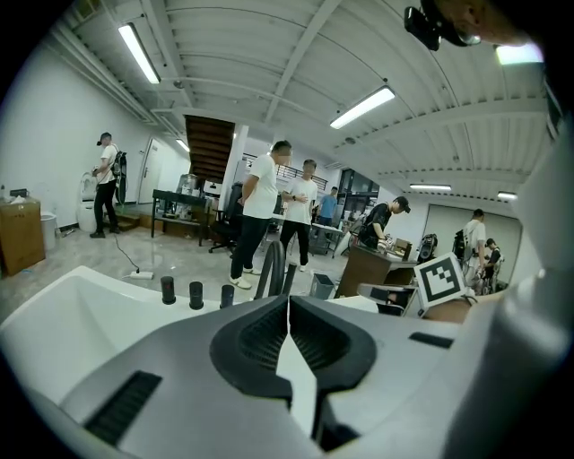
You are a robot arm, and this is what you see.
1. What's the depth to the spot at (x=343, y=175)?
The camera sees the spot at (x=343, y=175) at a depth of 7.17 meters.
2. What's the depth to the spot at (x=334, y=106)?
The camera sees the spot at (x=334, y=106) at a depth of 1.82 meters.
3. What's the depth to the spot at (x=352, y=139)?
The camera sees the spot at (x=352, y=139) at a depth of 2.13 meters.
